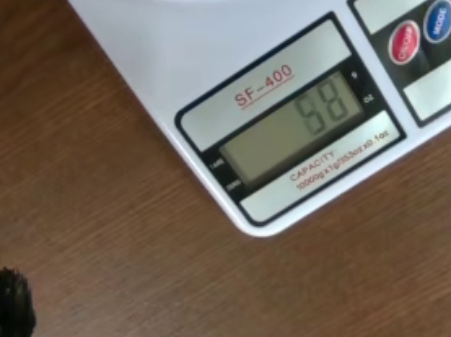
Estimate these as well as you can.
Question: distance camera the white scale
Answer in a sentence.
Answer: The z-distance from the camera to the white scale is 18.8 cm.

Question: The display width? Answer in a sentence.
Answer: The display has a width of 1.8 cm.

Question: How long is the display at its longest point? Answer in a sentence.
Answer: The maximum extent of the display is roughly 5.2 cm.

